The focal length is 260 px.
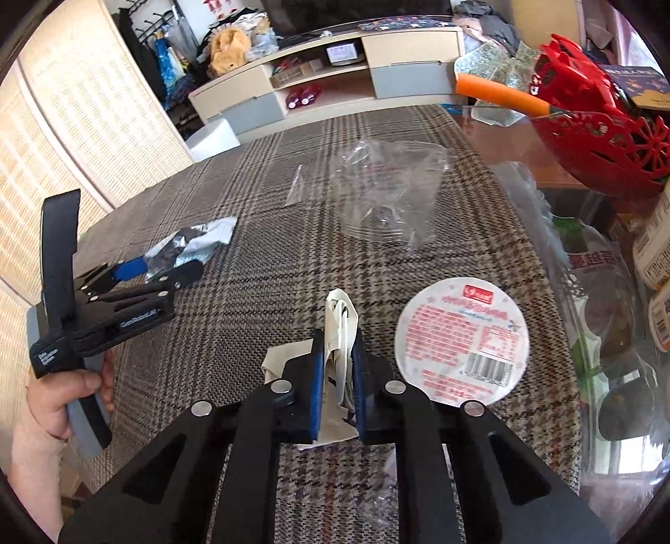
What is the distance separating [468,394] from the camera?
3.58 inches

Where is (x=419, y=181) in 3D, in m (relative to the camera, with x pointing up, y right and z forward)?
(0.079, 0.072, 0.199)

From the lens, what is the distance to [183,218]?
28.2 centimetres

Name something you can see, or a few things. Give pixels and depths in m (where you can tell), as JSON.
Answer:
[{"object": "clear plastic bag", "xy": [390, 193]}, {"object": "orange handle", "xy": [494, 94], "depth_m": 0.149}, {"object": "red basket", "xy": [603, 130]}, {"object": "round white foil lid", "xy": [461, 331], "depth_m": 0.111}, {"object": "crumpled cream paper", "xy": [341, 331], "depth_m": 0.107}]

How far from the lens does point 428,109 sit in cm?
27.4

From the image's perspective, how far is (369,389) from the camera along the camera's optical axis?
78 mm

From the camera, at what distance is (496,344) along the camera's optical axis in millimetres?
101

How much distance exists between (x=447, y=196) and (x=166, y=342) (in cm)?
26.0

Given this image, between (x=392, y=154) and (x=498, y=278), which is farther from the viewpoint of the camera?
(x=392, y=154)

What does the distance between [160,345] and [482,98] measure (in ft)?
1.174

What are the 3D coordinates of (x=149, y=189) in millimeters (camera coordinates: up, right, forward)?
(180, -385, 415)

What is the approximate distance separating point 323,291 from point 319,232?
5.4 cm

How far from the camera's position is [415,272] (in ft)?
0.510

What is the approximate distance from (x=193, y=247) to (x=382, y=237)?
15.4 cm

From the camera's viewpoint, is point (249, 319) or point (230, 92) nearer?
point (249, 319)

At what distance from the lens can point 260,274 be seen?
191 millimetres

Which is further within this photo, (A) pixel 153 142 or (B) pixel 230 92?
(B) pixel 230 92

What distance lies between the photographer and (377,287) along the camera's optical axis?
0.516 feet
